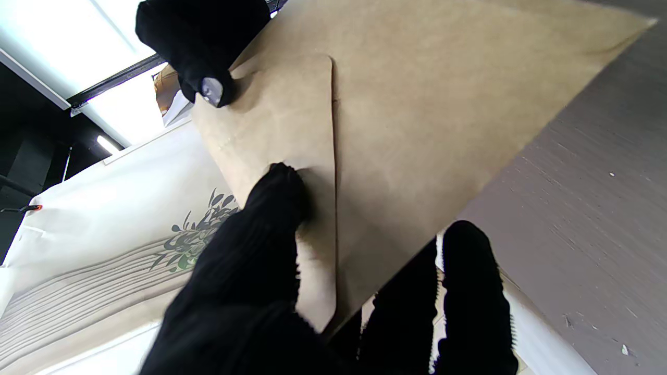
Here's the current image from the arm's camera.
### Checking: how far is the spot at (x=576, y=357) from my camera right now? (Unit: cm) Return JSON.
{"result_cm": 37.5}

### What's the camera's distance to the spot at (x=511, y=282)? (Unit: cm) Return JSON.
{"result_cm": 45.3}

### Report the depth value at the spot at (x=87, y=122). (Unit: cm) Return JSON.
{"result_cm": 310.2}

